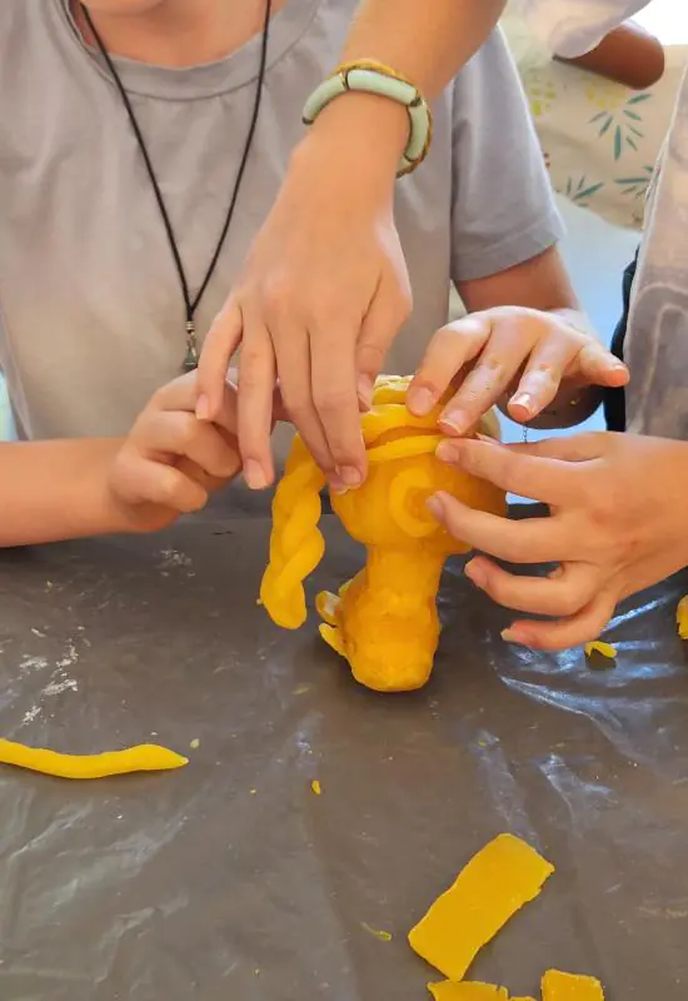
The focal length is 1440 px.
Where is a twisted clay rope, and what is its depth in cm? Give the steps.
Location: (293, 539)
Endpoints: (283, 627), (303, 444)
Apparent size = √((303 - 283)² + (627 - 444)²) = 184 px
True size ≈ 9.1 cm
Distance = focal length · true size / apparent size = 1440 · 9.1 / 184 = 71.2 cm
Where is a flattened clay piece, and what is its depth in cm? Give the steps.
Location: (479, 905)
Endpoints: (427, 961), (531, 847)
Apparent size = √((531 - 427)² + (961 - 847)²) = 154 px
True size ≈ 6.6 cm
Distance = focal length · true size / apparent size = 1440 · 6.6 / 154 = 61.7 cm
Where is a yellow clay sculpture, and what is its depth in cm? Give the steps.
Location: (388, 537)
Endpoints: (355, 677), (405, 379)
Apparent size = √((405 - 355)² + (677 - 379)²) = 302 px
True size ≈ 15.0 cm
Distance = focal length · true size / apparent size = 1440 · 15.0 / 302 = 71.5 cm
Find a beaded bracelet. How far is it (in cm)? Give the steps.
Location: (383, 89)
Endpoints: (332, 75), (432, 134)
Apparent size = √((432 - 332)² + (134 - 75)²) = 116 px
True size ≈ 5.6 cm
Distance = focal length · true size / apparent size = 1440 · 5.6 / 116 = 69.5 cm
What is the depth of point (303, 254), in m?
0.65
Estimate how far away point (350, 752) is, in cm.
69.5
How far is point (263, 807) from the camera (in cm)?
66.5
